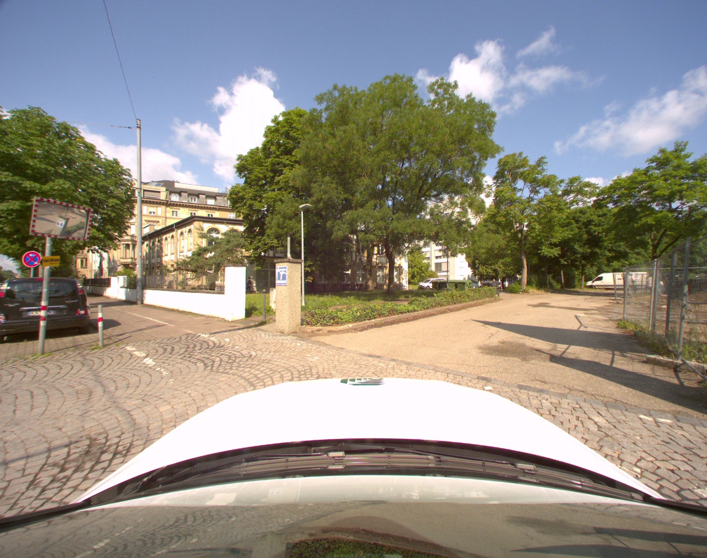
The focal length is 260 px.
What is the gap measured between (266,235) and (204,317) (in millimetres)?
14894

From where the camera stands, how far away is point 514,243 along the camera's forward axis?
27166 mm

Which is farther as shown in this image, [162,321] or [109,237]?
[162,321]

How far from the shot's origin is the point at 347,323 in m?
7.58

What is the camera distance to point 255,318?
903cm

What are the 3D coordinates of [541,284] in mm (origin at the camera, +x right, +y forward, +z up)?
(21833, 31582, -827)

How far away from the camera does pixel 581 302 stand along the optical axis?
1873cm

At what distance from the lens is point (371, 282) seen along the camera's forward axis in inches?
1110

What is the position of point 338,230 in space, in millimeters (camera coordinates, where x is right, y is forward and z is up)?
(-1026, 13265, 2313)

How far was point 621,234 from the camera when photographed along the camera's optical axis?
22.3m

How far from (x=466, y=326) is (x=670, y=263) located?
233ft

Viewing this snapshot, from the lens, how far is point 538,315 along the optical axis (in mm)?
11652

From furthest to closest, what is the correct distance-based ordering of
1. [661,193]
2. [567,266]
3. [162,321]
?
[567,266] > [661,193] > [162,321]

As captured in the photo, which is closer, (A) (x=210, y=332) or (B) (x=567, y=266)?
(A) (x=210, y=332)

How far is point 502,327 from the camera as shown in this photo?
827cm

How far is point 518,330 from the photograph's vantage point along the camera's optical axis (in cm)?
762

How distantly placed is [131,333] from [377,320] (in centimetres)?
684

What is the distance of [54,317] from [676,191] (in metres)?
33.6

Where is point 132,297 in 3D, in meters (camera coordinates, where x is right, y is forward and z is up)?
(-15.97, 18.72, -1.38)

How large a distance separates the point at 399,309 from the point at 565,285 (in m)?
38.7

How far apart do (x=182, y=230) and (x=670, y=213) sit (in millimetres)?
46363

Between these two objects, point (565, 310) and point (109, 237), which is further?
point (565, 310)

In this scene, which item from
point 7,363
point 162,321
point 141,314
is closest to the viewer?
point 7,363
